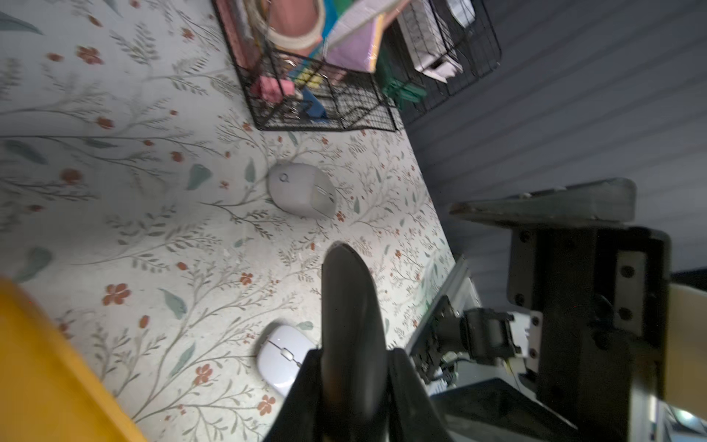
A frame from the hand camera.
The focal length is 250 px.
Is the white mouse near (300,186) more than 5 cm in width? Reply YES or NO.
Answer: YES
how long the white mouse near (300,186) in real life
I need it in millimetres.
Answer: 94 mm
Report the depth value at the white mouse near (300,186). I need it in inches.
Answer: 12.6 in
